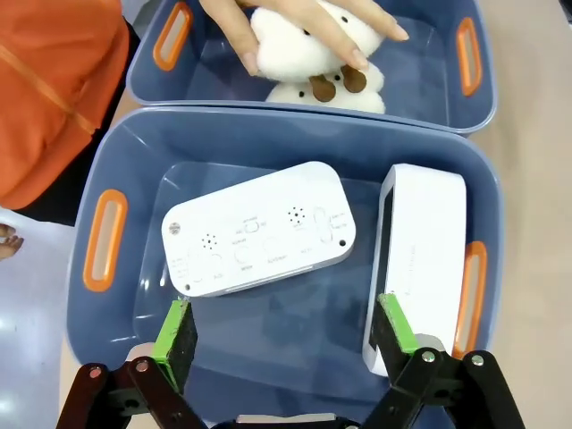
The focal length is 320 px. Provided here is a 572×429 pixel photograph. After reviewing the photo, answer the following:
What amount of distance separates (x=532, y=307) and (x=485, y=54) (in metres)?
0.225

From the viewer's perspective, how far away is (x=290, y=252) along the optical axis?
0.698 ft

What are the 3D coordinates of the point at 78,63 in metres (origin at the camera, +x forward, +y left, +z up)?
(0.278, 0.231, 0.174)

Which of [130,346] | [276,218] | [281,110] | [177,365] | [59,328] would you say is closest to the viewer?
[177,365]

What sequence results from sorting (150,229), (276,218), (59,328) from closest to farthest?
(276,218) < (150,229) < (59,328)

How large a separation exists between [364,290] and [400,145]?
0.391 feet

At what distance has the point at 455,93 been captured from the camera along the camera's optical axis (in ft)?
0.835

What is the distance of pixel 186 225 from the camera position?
22.7cm

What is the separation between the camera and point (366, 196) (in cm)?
26.7

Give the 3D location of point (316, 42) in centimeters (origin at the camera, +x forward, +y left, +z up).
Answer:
(20.9, -2.2, 12.7)

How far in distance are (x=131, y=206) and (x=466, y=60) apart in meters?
0.313

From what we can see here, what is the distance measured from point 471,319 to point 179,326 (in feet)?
0.560

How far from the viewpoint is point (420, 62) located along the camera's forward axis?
0.285 meters

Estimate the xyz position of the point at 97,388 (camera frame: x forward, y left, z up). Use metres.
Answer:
(0.078, 0.058, -0.052)

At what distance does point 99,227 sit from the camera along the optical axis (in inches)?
8.90

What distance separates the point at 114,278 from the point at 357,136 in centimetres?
21.9

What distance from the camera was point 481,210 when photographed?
0.610ft

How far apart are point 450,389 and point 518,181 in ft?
0.844

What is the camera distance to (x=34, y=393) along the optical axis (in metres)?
1.212

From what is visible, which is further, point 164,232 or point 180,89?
point 180,89

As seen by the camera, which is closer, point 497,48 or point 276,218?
point 276,218

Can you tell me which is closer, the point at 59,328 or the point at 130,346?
the point at 130,346

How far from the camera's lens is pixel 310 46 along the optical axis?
0.688 feet
